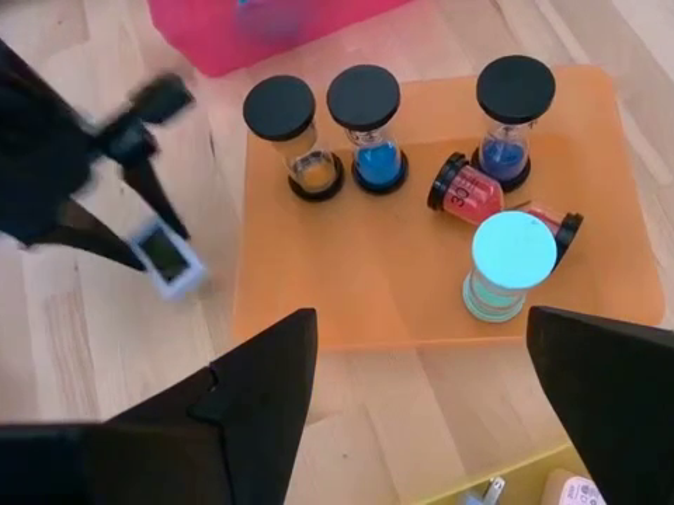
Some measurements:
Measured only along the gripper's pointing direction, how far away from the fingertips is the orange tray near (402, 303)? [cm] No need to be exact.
~21 cm
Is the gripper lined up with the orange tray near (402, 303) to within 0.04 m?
nope
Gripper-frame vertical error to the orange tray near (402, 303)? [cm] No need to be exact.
down 10 cm
